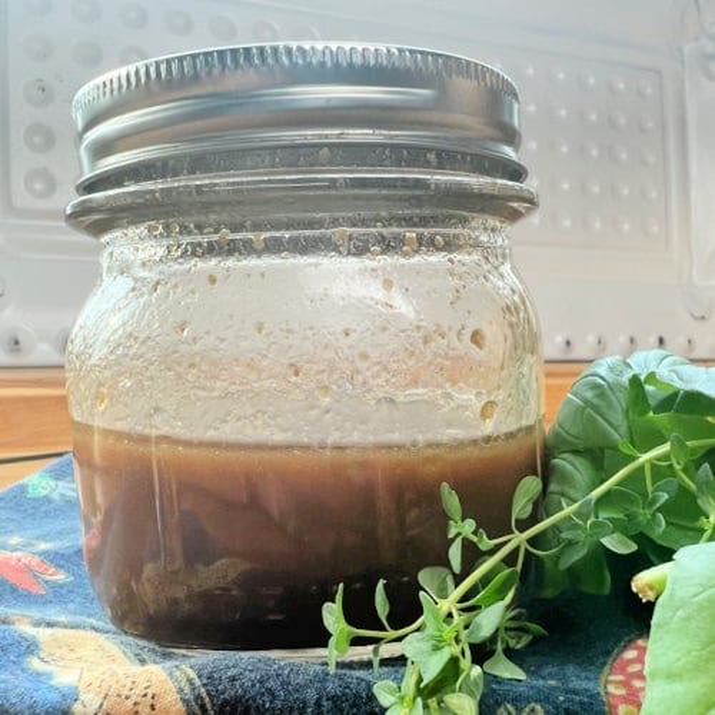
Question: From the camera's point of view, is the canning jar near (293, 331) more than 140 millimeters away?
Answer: Yes

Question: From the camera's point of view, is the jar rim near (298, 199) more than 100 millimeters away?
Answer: Yes

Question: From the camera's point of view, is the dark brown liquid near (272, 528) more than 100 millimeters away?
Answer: Yes

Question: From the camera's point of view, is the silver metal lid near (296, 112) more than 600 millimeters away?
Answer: No

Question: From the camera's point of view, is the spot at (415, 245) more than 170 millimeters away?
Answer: Yes

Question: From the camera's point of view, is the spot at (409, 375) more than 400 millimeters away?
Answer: No

